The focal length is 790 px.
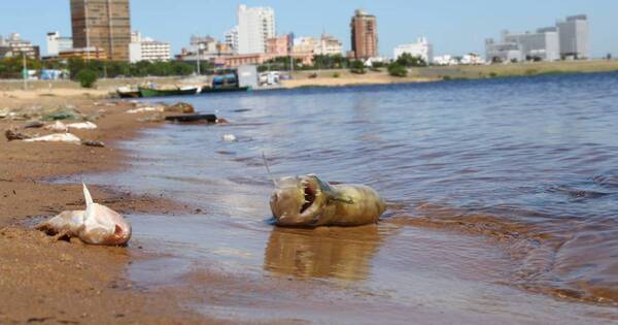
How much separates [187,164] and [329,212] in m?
7.28

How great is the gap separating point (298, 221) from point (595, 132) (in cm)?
1167

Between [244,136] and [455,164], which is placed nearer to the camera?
[455,164]

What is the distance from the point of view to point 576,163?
38.8ft

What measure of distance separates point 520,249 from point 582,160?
5847mm

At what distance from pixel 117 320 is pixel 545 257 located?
389 centimetres

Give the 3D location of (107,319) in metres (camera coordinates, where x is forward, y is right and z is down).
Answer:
(3.73, -0.95, 0.74)

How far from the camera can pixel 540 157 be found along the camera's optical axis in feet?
42.5

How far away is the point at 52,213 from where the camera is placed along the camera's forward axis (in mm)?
7000

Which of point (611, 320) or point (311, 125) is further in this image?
point (311, 125)

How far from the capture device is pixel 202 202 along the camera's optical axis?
8.98m

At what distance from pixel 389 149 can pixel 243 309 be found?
1212 cm

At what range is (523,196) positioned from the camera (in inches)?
361

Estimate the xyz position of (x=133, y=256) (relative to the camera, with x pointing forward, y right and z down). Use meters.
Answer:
(5.36, -1.19, 0.63)

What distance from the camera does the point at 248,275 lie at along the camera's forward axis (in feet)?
16.8

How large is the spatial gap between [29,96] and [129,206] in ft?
198

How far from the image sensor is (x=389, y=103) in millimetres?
45219

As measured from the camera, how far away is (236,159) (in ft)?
52.2

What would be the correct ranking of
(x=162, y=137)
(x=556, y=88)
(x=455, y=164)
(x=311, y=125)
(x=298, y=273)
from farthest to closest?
(x=556, y=88)
(x=311, y=125)
(x=162, y=137)
(x=455, y=164)
(x=298, y=273)

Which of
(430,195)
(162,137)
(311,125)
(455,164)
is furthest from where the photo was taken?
(311,125)

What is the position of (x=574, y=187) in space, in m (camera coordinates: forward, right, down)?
(9.59, 3.21, 0.30)

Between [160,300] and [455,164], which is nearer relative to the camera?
[160,300]

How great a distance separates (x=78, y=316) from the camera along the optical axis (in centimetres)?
374
